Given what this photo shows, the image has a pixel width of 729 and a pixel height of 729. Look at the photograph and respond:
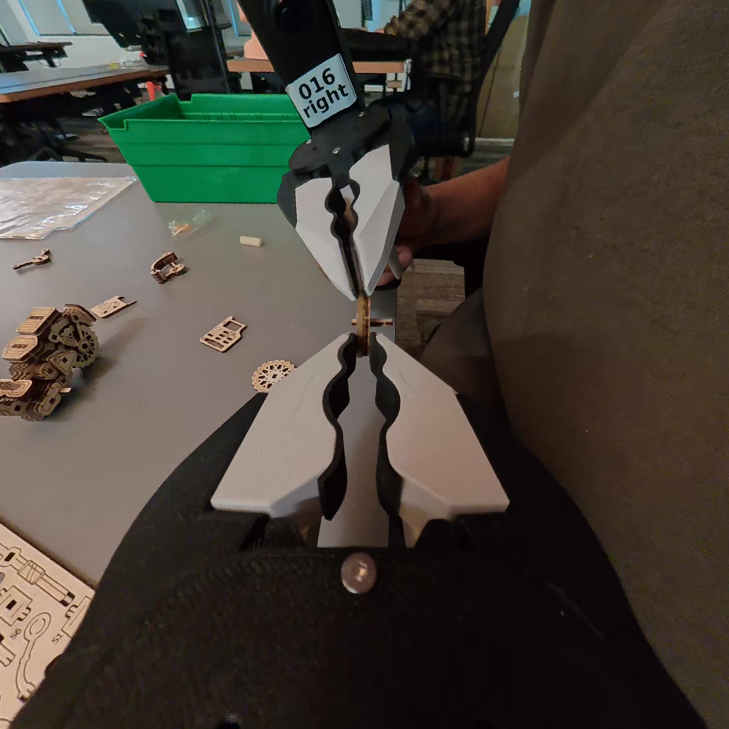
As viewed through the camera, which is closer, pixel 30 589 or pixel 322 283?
pixel 30 589

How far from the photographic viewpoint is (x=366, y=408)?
0.714 ft

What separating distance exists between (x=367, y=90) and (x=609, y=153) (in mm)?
2216

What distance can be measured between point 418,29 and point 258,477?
6.109 feet

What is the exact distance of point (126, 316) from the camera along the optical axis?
0.285 metres

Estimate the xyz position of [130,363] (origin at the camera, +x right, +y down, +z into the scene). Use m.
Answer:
(-0.189, 0.000, 0.246)

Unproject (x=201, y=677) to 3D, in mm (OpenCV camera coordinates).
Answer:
(-21, 41, 40)

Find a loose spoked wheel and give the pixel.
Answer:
(272, 374)

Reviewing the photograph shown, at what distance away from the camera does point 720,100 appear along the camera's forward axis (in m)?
0.079

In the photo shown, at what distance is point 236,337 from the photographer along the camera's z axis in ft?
0.860

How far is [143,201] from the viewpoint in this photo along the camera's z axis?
1.549ft

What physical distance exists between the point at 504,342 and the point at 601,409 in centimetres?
7.8

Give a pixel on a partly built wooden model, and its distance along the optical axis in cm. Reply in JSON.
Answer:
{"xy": [43, 355], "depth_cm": 20.8}

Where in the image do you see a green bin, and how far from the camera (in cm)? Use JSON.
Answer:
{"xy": [205, 150], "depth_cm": 40.7}

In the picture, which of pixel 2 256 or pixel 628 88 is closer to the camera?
pixel 628 88

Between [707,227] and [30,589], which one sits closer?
[707,227]

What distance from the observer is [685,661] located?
7.3cm

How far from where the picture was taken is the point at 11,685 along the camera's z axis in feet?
0.407

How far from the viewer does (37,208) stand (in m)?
0.449

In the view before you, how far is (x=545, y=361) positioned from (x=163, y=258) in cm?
38.0

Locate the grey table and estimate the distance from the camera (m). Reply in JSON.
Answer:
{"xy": [138, 434], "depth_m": 0.204}
